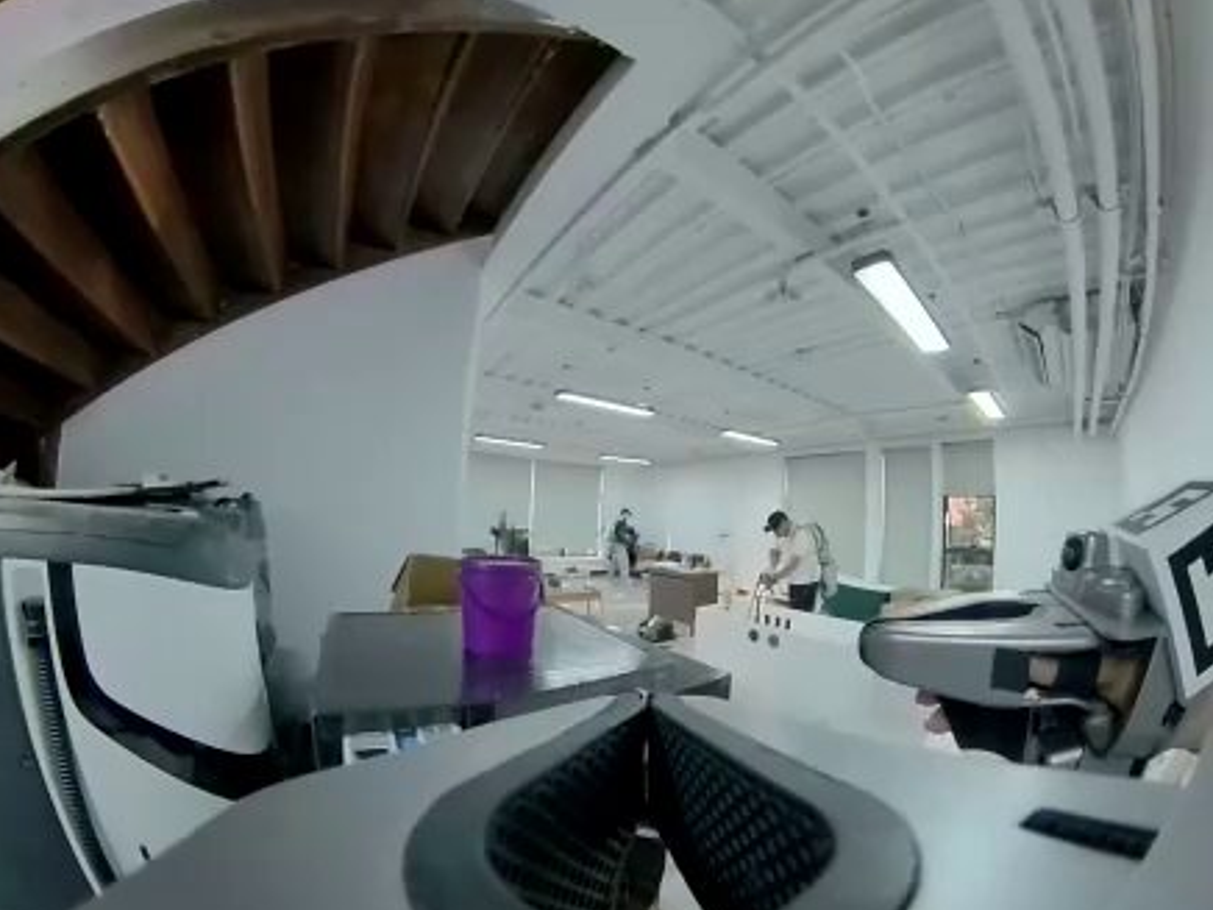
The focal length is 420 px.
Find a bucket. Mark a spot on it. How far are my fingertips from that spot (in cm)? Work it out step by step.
Where the fingertips would meet: pixel (669, 673), depth ≈ 11.0 cm
Bucket: pixel (502, 588), depth ≈ 73.3 cm
Forward = object depth - fingertip depth = 73.3 - 11.0 = 62.3 cm
Right of the fingertips ≈ -26.0 cm
Down from the fingertips ≈ 14.4 cm
Straight-line distance = √(forward² + right² + down²) = √(62.3² + (-26.0)² + 14.4²) = 69.0 cm
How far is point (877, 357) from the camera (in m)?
3.345
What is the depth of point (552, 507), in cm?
630.7
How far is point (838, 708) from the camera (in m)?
2.808
